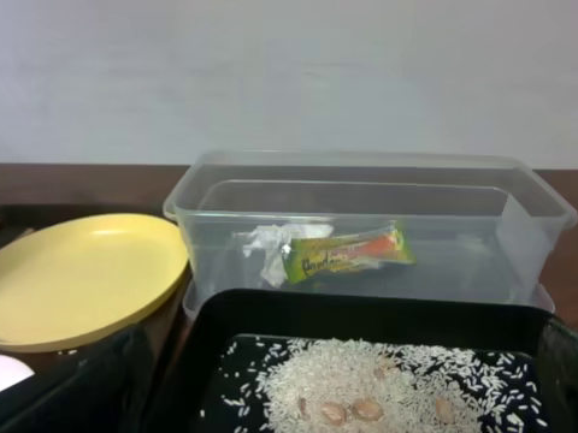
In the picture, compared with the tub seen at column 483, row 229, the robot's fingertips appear lower.
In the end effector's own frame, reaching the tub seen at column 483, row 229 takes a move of 12 cm right, 7 cm down and 21 cm forward.
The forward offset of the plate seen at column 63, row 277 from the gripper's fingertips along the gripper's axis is 24 cm.
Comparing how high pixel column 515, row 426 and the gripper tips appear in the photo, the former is lower.
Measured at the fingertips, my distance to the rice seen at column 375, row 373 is 21 cm.
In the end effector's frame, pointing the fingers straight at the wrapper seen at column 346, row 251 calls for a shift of 1 cm right and 9 cm down.
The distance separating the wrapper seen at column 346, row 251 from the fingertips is 22 cm.
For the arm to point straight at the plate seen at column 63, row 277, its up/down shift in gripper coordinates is 14 cm down.
